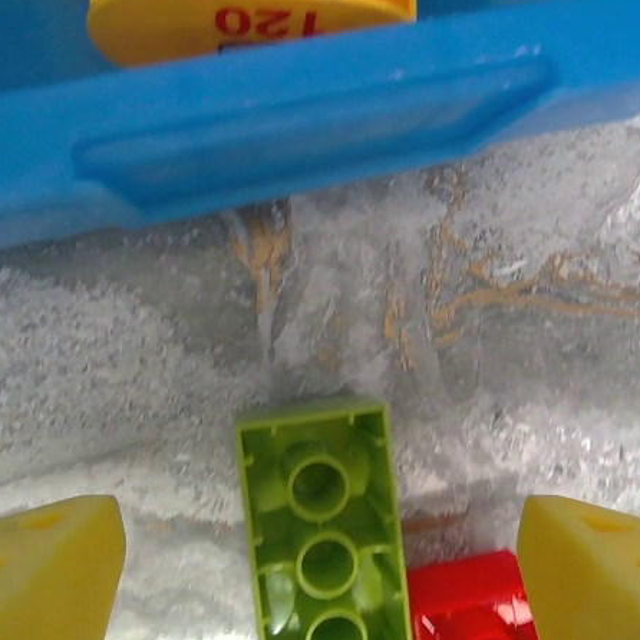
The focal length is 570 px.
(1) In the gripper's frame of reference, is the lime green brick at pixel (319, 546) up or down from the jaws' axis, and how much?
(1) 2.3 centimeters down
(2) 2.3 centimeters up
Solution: (1)
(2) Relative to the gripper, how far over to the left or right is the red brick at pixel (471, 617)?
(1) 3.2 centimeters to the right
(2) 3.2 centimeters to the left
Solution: (1)
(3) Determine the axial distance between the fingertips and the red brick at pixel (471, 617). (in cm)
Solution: 1.1 centimeters
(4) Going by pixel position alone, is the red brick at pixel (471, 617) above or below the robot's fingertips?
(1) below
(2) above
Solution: (1)
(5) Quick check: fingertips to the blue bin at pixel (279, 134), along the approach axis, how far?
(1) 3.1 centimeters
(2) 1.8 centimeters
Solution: (2)
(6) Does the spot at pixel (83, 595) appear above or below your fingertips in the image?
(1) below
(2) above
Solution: (1)
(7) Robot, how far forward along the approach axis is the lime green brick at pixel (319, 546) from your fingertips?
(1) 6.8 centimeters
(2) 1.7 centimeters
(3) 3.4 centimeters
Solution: (2)
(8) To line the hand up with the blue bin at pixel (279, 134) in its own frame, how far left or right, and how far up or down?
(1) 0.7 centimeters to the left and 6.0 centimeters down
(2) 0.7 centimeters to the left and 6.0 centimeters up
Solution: (2)
